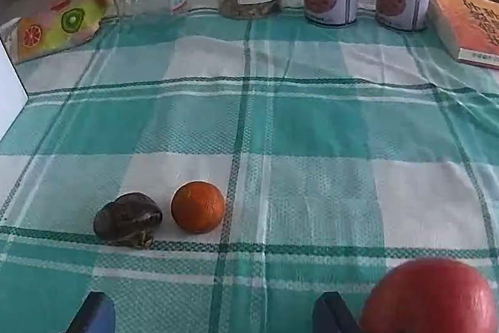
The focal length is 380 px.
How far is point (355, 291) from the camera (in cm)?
19.6
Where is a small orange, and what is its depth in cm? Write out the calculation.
Position in the image: (197, 205)
Endpoints: (170, 207), (224, 207)
Apparent size = 224 - 170 = 54 px
Physical size ≈ 3.2 cm
Depth = focal length × physical size / apparent size = 380 × 3.2 / 54 = 22.5 cm
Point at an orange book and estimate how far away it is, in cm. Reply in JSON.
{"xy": [480, 31], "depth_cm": 31.4}
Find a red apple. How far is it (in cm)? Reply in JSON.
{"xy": [431, 309], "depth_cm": 12.7}
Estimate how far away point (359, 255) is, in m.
0.208
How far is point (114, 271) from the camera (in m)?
0.223
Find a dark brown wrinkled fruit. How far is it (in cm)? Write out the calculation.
Position in the image: (125, 222)
Endpoints: (96, 214), (160, 223)
Apparent size = √((160 - 96)² + (223 - 214)²) = 65 px
Physical size ≈ 3.8 cm
Depth = focal length × physical size / apparent size = 380 × 3.8 / 65 = 22.2 cm
